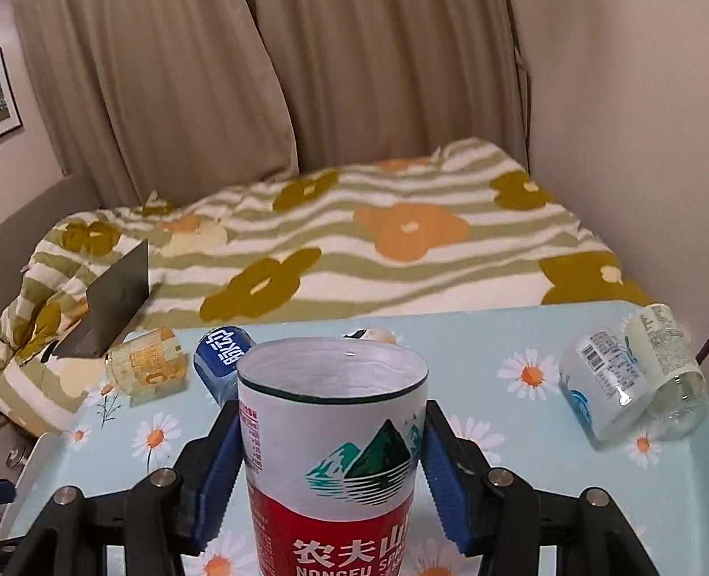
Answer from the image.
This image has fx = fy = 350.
Point <521, 511> sits 59 mm from the camera.
The estimated depth of point <116, 307> from the camera is 756 mm.
Looking at point <127, 51> and point <170, 481>, what sits nearer the lens is point <170, 481>.
A straight line from point <127, 51> to point <170, 481> would be 1812 mm long.
The camera sees point <346, 189> at a depth of 1067 mm.
